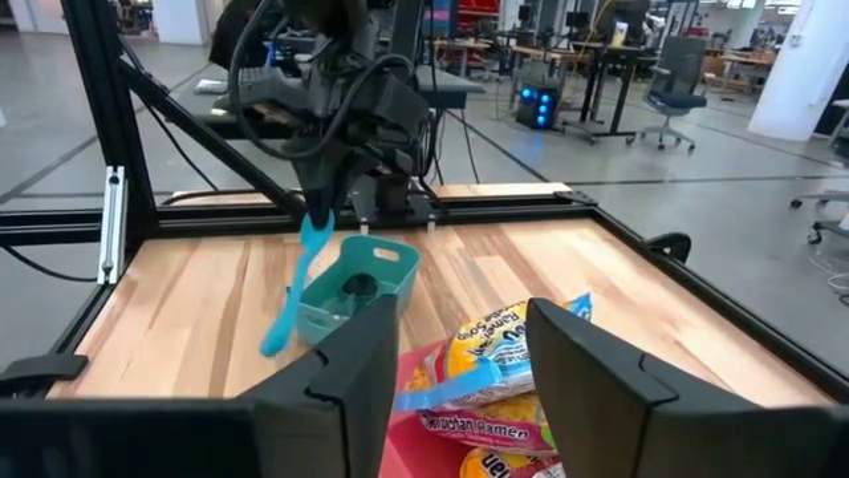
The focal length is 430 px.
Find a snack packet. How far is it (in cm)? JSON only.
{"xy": [472, 373], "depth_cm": 27.1}
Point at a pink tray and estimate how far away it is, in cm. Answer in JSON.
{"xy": [422, 456], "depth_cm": 33.8}
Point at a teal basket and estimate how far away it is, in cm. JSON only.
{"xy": [381, 258], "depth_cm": 53.3}
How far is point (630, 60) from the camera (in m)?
4.322
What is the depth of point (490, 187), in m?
0.864
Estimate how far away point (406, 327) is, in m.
0.481
